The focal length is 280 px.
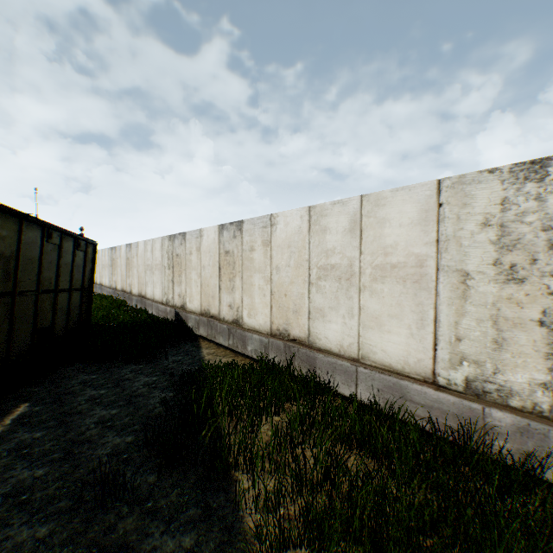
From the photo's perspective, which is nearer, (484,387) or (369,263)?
(484,387)

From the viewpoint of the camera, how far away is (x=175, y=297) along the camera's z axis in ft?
36.4

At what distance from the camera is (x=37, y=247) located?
20.8 ft

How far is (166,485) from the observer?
3229 mm

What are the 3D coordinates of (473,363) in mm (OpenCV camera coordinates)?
(2600, 1143, 3641)

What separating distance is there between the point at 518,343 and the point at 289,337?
3953mm

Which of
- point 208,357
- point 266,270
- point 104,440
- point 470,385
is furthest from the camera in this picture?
point 208,357

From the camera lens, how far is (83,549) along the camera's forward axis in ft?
8.17

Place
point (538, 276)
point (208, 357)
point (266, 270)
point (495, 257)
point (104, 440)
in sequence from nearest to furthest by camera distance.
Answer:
point (538, 276), point (495, 257), point (104, 440), point (266, 270), point (208, 357)

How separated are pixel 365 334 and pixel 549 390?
2305 millimetres

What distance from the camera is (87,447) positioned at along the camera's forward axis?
389 cm

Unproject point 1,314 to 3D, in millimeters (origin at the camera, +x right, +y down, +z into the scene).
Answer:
(-5295, 740, 5320)

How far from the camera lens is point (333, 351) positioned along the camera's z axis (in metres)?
5.34

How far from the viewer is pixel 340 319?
5191mm

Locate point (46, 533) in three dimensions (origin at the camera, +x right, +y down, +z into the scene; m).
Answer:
(-2.20, 2.45, 2.64)

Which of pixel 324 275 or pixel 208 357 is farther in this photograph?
pixel 208 357

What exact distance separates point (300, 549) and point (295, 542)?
3.1 inches

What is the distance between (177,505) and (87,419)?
2.63 m

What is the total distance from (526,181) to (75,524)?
6.07m

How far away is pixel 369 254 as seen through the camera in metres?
4.73

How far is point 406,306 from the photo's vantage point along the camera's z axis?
4.28 meters

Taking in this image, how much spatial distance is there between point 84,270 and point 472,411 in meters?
10.5

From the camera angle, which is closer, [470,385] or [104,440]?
[470,385]
